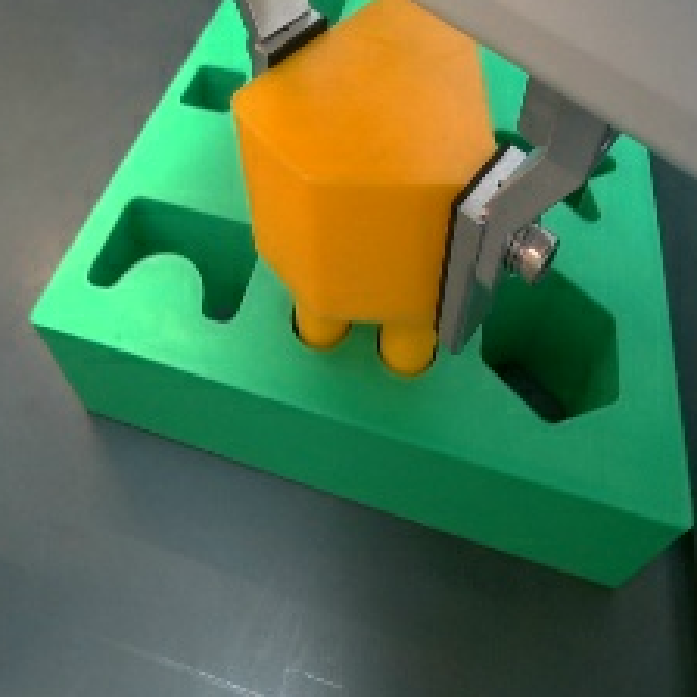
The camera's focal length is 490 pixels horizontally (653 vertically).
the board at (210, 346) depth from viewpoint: 17 centimetres.
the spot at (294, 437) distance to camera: 18 centimetres.
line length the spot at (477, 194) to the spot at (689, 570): 16 centimetres.
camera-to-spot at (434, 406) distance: 16 centimetres.
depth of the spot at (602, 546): 16 centimetres.
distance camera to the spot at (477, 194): 11 centimetres.
